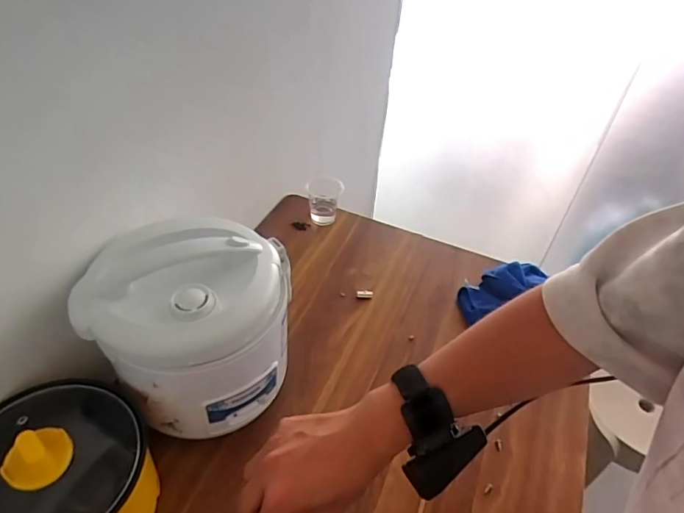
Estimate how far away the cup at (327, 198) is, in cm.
94.1
